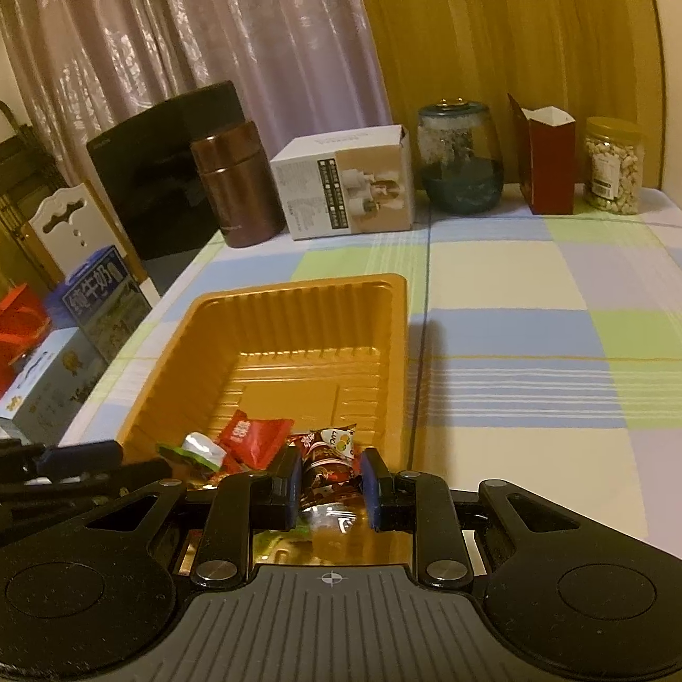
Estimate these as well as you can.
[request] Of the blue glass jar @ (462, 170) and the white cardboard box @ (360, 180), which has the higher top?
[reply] blue glass jar
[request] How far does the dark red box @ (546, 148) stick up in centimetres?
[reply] 15
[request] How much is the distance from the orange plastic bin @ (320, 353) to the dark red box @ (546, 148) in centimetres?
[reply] 41
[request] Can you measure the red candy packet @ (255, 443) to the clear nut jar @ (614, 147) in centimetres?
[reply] 60
